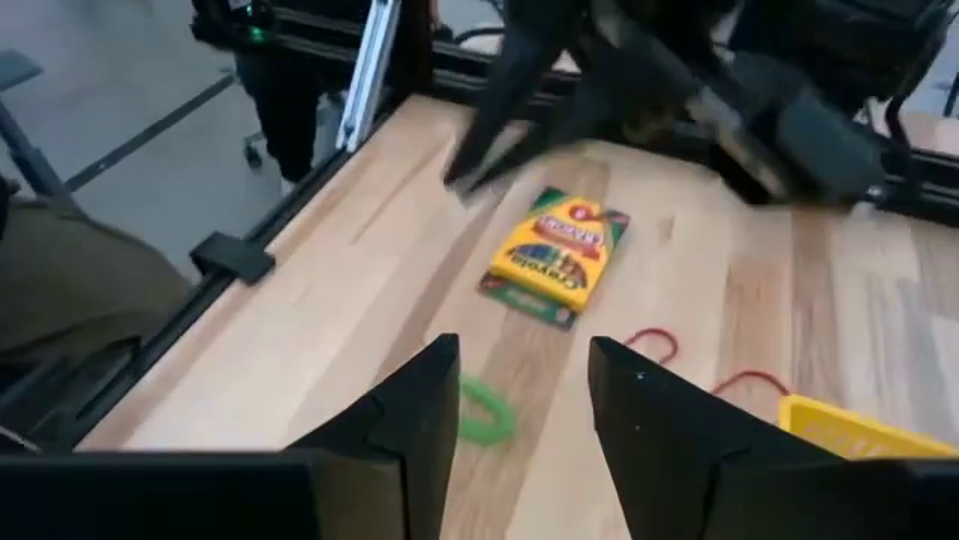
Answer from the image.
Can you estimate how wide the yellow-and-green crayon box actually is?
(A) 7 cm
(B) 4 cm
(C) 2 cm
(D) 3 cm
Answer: (A)
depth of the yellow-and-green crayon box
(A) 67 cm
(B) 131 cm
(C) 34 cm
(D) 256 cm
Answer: (C)
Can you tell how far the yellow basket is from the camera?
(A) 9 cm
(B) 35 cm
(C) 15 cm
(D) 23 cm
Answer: (D)
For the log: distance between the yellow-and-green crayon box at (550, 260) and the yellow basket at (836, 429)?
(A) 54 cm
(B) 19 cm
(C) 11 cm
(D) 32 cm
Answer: (B)
